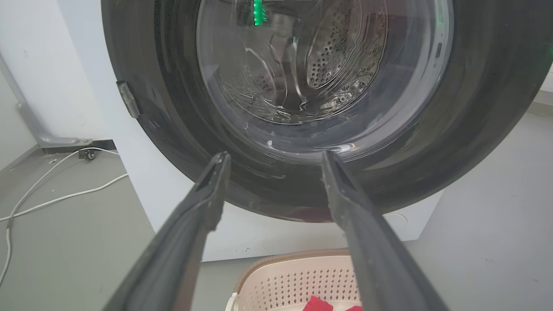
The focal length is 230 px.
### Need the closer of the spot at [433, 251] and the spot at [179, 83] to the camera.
the spot at [179, 83]

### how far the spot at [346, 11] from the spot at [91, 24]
roughly 33.0cm

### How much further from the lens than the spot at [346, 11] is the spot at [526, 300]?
roughly 16.2cm

